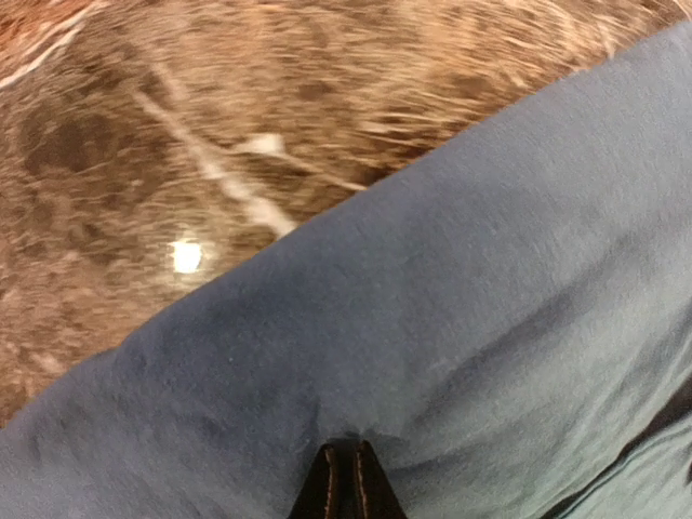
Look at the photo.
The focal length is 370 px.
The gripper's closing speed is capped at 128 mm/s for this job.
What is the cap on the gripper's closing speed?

128 mm/s

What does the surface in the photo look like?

It is a shiny brown surface with a marbled pattern and pale veins.

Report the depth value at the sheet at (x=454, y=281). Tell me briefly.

The camera is separated from the sheet at (x=454, y=281) by 9.7 cm.

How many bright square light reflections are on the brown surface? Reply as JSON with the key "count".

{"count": 1}

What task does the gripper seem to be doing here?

It seems to be handling or folding a piece of cloth.

